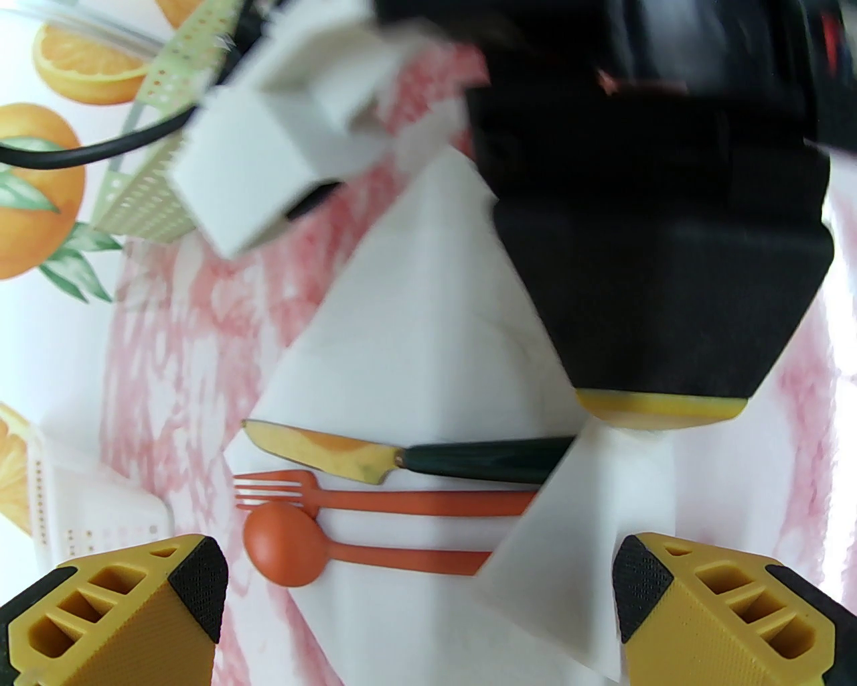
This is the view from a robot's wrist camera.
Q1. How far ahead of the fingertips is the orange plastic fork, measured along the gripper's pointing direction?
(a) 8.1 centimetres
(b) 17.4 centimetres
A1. (a) 8.1 centimetres

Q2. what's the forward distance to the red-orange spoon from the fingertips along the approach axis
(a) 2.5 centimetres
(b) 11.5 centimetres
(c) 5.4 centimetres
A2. (c) 5.4 centimetres

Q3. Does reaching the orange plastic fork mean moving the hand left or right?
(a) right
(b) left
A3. (b) left

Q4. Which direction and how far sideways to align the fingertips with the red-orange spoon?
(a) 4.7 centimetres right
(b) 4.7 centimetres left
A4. (b) 4.7 centimetres left

